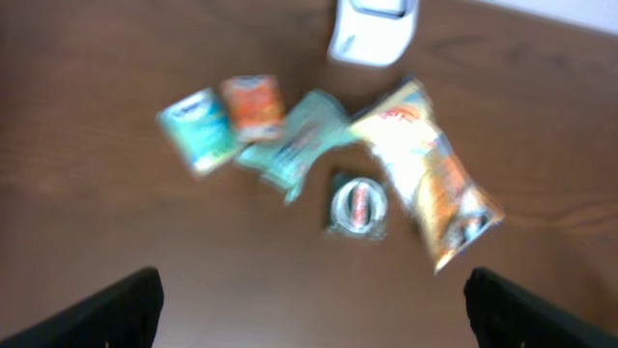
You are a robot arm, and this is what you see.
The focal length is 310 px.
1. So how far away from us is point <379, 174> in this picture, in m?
roughly 0.380 metres
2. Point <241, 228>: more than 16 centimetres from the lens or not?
yes
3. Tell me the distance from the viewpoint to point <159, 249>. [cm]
roughly 30.8 centimetres
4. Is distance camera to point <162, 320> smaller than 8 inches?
no
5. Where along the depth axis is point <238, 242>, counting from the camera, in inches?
roughly 12.8 inches
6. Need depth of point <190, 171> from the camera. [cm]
roughly 33.0 centimetres
